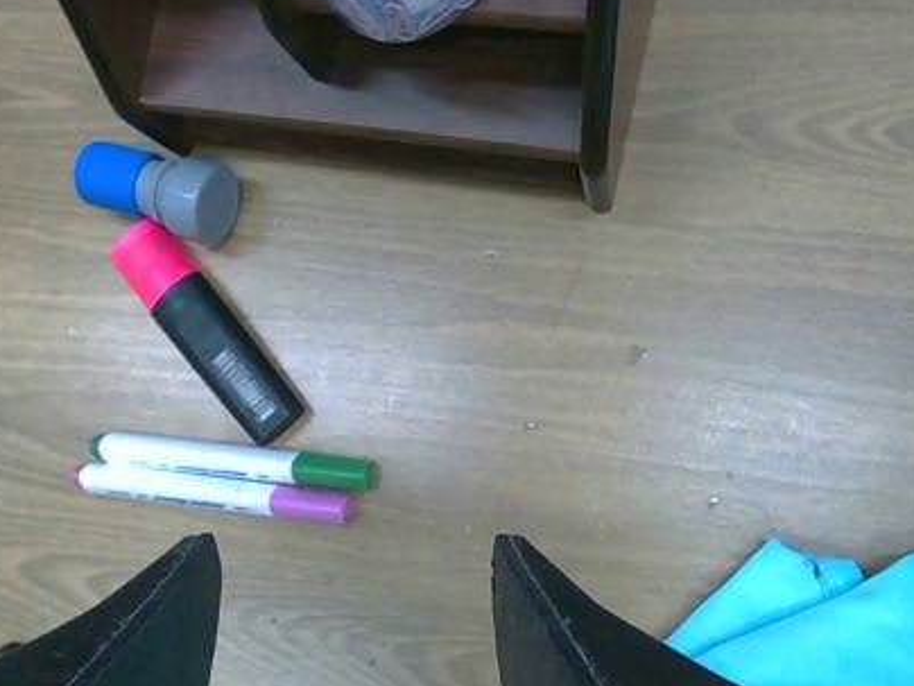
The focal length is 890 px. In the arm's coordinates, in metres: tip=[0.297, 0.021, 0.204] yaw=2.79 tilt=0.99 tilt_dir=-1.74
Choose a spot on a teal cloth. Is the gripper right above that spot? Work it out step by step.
Teal cloth: at (847, 648)
Where the gripper would land: (515, 538)
Gap right in the image ≈ 0.107 m
Gap up in the image ≈ -0.035 m
Image right, in the arm's axes = (cos(yaw), sin(yaw)) = (cos(2.79), sin(2.79)) = (-0.939, 0.344)
Image up, in the arm's axes = (-sin(yaw), cos(yaw)) = (-0.344, -0.939)
Move = gap right · image right + gap up · image up = 0.107 · (-0.939, 0.344) + (-0.035) · (-0.344, -0.939) = (-0.088, 0.070) m
Target = tip + move = (0.297, 0.021) + (-0.088, 0.070) = (0.209, 0.091) m
Length of the move = √((-0.088)² + 0.070²) = 0.112 m
Lined up (within 0.02 m)? 0.112 ≥ 0.02, so no
